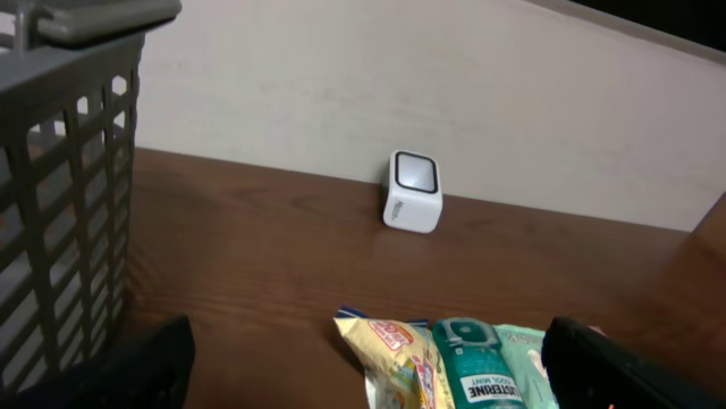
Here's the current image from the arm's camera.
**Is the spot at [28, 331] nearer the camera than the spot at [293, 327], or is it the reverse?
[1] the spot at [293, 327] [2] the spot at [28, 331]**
[2] the spot at [28, 331]

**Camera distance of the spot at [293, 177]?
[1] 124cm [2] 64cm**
[2] 64cm

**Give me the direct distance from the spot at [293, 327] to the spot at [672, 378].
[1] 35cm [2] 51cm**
[1] 35cm

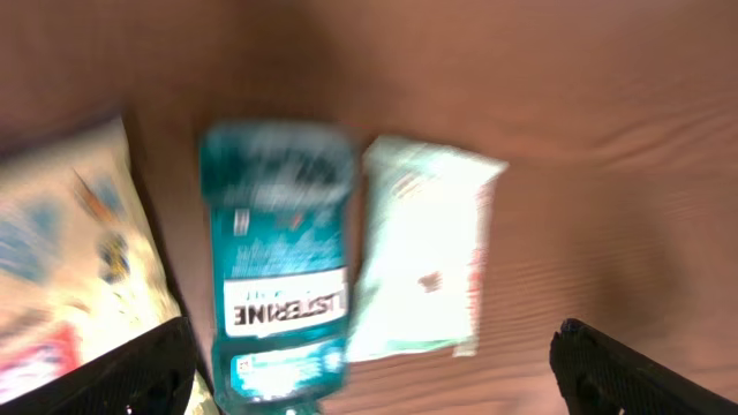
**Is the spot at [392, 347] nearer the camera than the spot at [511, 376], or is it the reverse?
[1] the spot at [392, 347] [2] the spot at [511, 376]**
[1] the spot at [392, 347]

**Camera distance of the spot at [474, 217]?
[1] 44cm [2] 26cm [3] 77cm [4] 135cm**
[2] 26cm

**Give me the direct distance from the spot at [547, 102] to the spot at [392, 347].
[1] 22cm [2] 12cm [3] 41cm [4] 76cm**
[1] 22cm

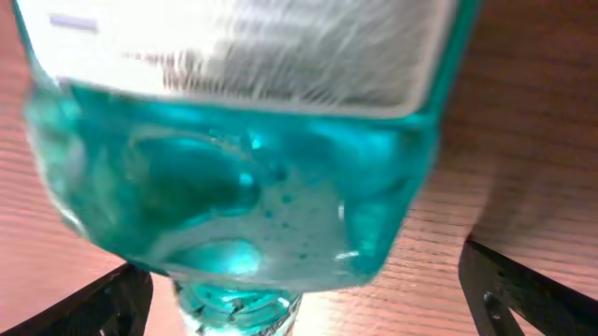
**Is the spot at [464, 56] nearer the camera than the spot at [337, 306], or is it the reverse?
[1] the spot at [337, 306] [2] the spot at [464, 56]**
[2] the spot at [464, 56]

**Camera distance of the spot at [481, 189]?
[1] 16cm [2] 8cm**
[2] 8cm

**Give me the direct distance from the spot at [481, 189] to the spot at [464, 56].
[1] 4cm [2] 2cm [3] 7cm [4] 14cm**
[1] 4cm

